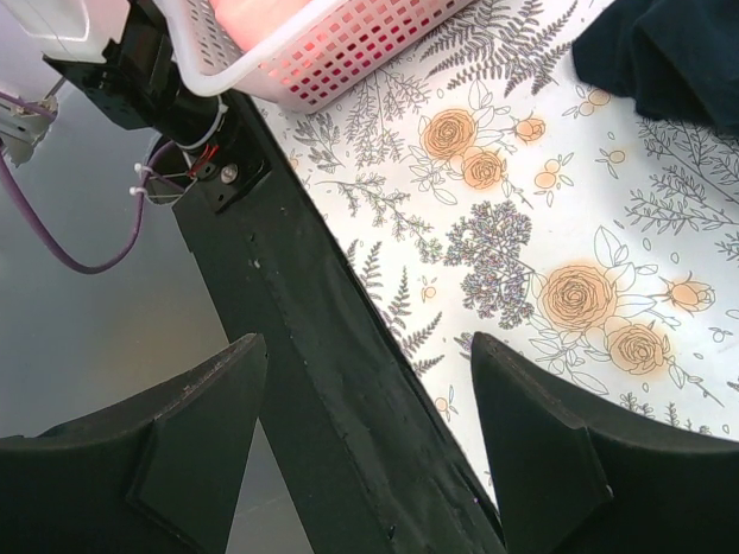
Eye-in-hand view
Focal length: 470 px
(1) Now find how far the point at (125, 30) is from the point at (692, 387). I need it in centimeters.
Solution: 42.8
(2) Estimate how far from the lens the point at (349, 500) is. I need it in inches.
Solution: 12.0
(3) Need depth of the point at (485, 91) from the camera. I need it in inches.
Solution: 13.0
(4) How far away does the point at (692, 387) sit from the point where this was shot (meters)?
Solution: 0.233
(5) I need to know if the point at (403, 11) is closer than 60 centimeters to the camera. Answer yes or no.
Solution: Yes
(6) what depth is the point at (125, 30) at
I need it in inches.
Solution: 13.4
